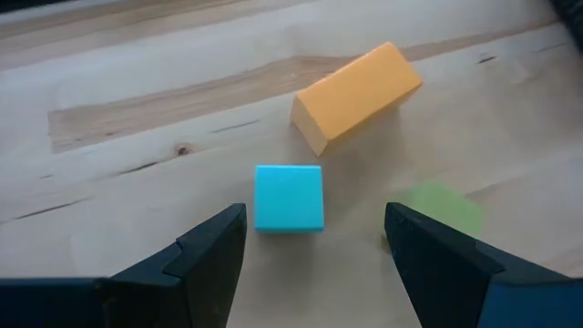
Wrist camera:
- To decrease the gap between the lime block at (444, 209) and the teal cube at (289, 197) by moving only the lime block at (444, 209), do I sweep it right or left in the image?
- left
- If the gripper's shell got scuffed by the lime block at (444, 209), which side, left or right in the camera's view, would the scuff most likely be on?
- right
